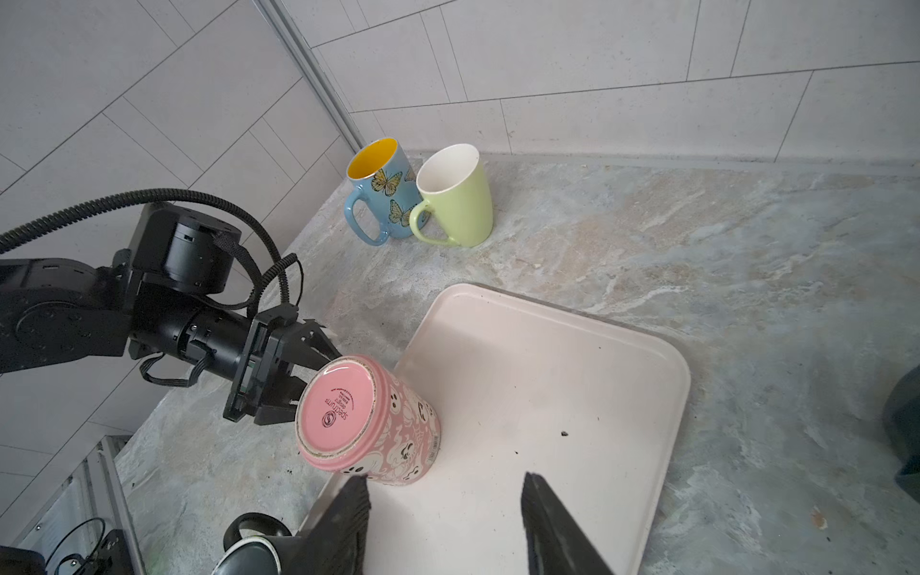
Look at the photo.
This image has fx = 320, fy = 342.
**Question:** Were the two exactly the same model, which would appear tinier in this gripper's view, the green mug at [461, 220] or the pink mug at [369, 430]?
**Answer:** The green mug

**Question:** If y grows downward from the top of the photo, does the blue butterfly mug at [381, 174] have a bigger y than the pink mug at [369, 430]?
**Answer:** No

